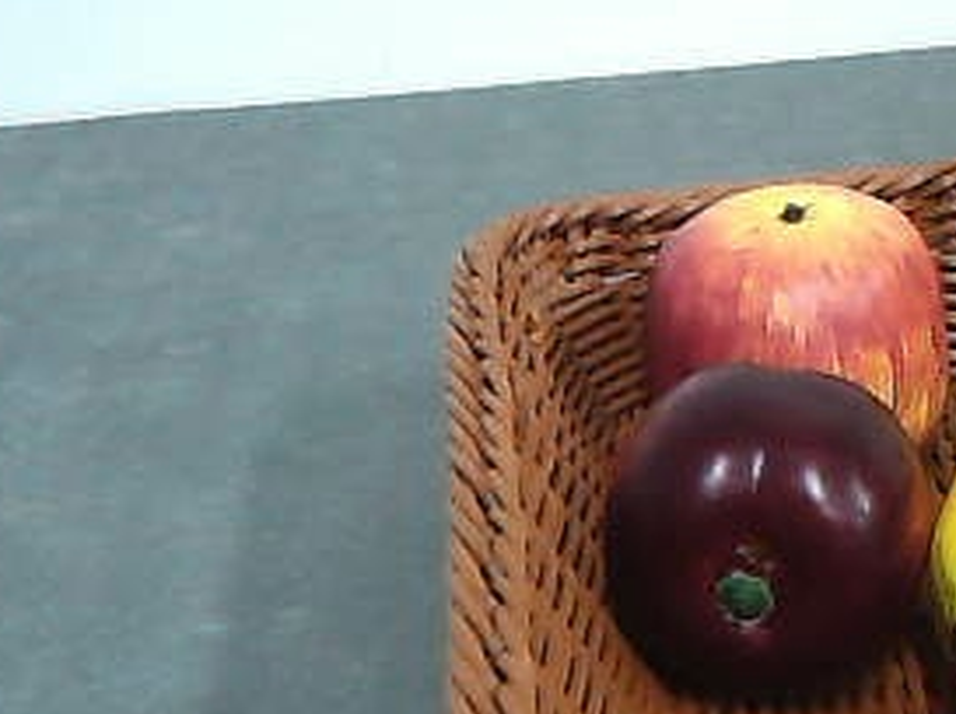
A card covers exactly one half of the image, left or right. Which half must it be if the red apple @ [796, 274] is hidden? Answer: right
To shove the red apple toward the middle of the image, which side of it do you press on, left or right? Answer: right
